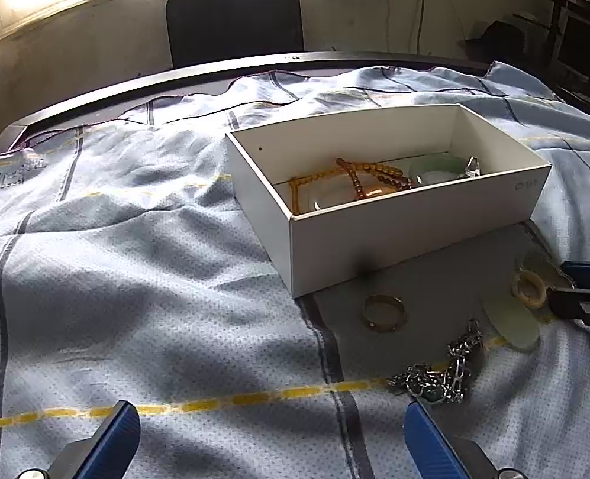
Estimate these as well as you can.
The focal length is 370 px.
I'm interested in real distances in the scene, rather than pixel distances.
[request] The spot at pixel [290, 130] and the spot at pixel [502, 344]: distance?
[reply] Straight line: 16.7 cm.
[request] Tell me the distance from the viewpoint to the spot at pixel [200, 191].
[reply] Depth: 22.6 cm.
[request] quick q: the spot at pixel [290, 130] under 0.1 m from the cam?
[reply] No
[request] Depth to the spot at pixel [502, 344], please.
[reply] Close to 14.7 cm.
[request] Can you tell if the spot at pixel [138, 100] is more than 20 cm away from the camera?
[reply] Yes
